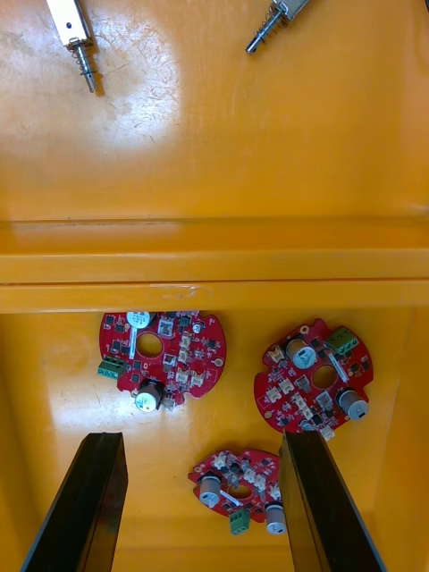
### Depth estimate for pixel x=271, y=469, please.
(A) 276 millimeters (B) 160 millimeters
(A)

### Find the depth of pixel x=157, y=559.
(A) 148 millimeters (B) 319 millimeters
(B)

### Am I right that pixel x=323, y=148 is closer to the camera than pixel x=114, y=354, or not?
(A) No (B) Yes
(B)

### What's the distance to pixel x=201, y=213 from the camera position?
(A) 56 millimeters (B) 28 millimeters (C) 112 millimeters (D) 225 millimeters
(D)

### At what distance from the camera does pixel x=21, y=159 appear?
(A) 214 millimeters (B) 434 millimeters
(A)

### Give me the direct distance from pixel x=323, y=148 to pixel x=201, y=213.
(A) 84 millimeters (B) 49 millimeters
(A)

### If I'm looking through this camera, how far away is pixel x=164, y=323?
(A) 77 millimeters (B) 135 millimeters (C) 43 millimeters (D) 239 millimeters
(D)

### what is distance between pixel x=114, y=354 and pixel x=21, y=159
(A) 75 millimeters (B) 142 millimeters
(B)

